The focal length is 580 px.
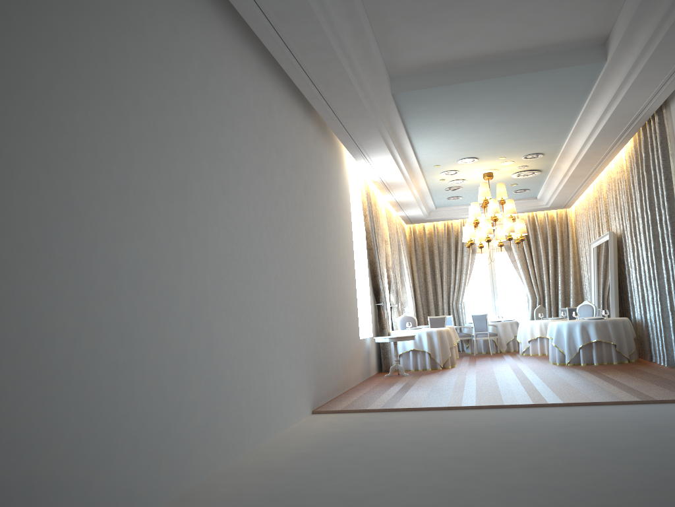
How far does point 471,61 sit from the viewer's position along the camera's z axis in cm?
812

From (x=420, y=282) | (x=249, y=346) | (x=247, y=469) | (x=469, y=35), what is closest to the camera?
(x=247, y=469)

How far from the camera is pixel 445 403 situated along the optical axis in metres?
7.38

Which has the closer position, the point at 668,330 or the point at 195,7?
the point at 195,7

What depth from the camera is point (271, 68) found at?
7.08 metres

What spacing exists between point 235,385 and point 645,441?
3474mm

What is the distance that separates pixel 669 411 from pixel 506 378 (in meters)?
3.73

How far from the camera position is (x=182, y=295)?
4.43m

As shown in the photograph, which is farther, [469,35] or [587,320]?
[587,320]

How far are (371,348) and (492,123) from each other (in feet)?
16.3

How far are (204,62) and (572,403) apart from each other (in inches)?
213

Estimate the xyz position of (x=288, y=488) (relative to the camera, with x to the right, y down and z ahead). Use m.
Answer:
(-0.34, 1.64, 4.08)

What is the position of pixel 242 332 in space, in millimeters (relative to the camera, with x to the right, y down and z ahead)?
(-888, 740, 5489)

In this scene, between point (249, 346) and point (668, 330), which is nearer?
point (249, 346)

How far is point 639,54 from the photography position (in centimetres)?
719

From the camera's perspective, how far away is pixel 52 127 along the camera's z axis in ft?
10.4

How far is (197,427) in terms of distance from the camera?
4.46 m

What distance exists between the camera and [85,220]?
338cm

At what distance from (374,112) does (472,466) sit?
5.61m

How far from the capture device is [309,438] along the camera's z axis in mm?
5877

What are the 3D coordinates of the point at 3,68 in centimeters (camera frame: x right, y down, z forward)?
(-164, -91, 287)

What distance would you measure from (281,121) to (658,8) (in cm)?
439

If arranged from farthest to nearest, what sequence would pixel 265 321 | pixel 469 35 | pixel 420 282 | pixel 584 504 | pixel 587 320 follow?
pixel 420 282
pixel 587 320
pixel 469 35
pixel 265 321
pixel 584 504
